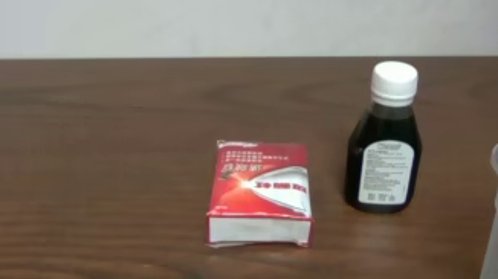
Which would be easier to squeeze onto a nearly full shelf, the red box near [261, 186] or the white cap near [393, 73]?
the white cap
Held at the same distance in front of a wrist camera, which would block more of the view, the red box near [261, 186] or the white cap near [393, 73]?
the red box
